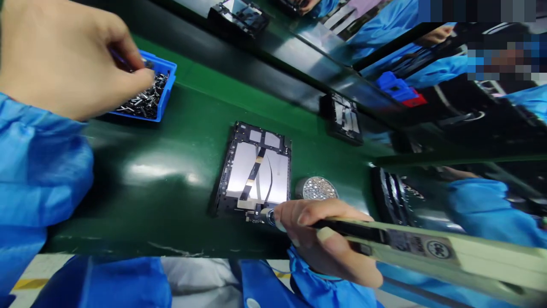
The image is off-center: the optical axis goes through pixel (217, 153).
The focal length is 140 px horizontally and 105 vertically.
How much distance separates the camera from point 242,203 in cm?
22.8

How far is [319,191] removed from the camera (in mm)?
323

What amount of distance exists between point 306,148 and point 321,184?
5.11 inches

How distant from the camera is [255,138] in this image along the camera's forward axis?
0.935 feet

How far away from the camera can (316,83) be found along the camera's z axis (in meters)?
0.516

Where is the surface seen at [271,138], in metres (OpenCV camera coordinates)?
(0.121, -0.046, 0.302)

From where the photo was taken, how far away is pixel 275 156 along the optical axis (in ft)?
0.947

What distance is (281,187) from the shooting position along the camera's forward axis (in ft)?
0.890

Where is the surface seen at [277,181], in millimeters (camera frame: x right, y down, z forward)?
(122, 72, 273)

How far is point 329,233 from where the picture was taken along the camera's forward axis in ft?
0.313

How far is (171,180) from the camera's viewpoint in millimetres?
230

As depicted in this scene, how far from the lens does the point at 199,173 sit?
24.3 cm

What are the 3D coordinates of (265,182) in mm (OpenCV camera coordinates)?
(97, 75, 272)

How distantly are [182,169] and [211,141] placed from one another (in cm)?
9.3
